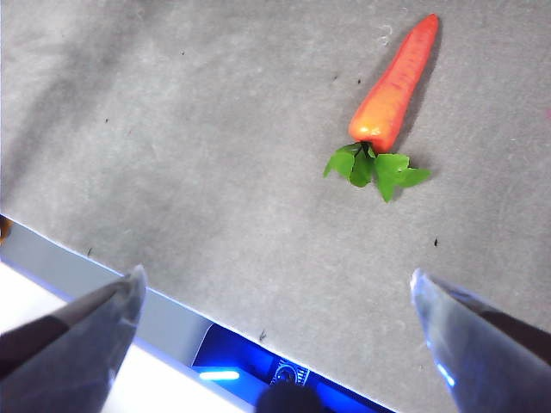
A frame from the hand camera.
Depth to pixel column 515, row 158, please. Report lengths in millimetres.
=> around 304mm
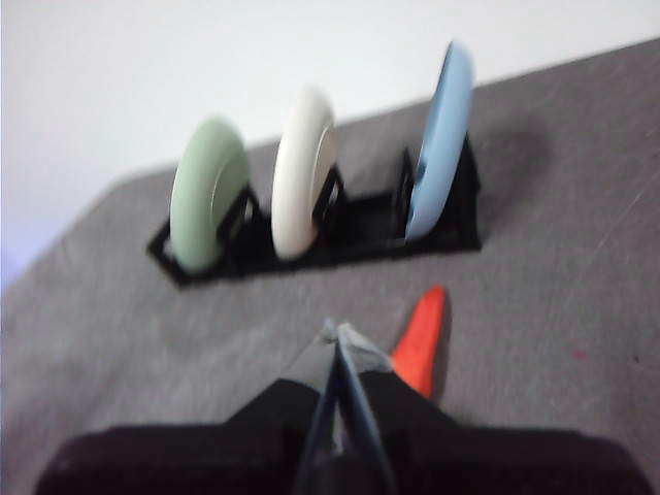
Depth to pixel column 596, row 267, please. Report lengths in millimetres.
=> around 403mm
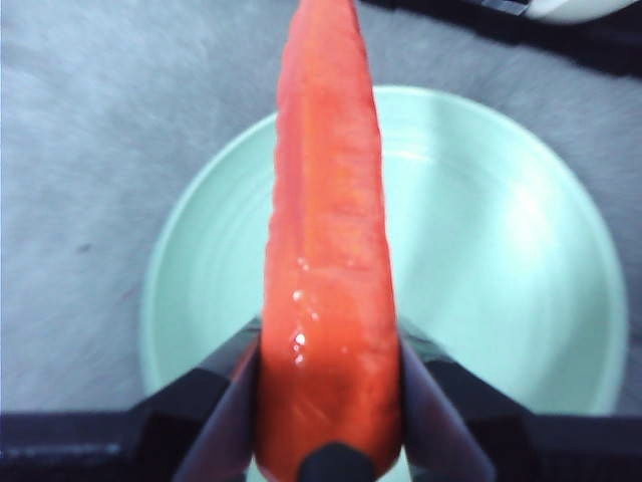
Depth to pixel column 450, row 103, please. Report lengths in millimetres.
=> around 218mm
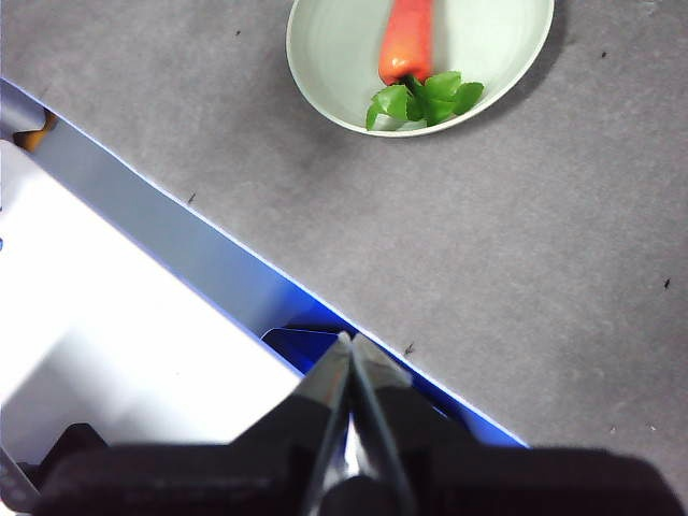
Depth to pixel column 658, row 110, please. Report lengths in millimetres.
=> around 321mm
